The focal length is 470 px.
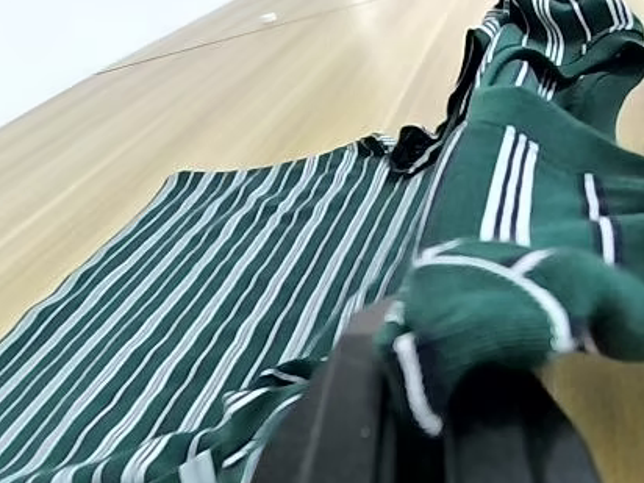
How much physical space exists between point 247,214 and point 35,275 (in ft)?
0.549

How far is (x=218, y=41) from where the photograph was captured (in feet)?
2.703

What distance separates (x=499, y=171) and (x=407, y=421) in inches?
2.75

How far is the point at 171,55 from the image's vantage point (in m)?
0.855

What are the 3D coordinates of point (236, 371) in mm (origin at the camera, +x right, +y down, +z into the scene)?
(-39, 59, 217)

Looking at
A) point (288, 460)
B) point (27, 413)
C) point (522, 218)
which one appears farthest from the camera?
point (27, 413)

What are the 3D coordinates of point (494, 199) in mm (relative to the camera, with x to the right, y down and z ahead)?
(37, -9, 98)

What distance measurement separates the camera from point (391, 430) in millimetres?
58

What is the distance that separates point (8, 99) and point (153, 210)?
554 millimetres

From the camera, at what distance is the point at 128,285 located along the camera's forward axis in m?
0.316

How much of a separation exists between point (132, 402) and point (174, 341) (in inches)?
1.44

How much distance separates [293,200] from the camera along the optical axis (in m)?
0.325

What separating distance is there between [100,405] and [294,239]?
5.13 inches

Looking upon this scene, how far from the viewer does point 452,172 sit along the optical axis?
0.109 m

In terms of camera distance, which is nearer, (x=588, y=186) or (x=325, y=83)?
(x=588, y=186)

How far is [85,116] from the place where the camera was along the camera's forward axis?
2.344 feet

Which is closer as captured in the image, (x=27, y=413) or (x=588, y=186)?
(x=588, y=186)

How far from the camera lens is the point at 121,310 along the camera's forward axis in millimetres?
295

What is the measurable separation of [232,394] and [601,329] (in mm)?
163

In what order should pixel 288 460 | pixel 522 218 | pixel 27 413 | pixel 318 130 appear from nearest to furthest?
1. pixel 288 460
2. pixel 522 218
3. pixel 27 413
4. pixel 318 130

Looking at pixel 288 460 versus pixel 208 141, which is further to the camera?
pixel 208 141

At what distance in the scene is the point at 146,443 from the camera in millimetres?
199

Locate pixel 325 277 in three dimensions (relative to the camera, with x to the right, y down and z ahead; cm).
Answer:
(0.2, 1.9, 24.7)
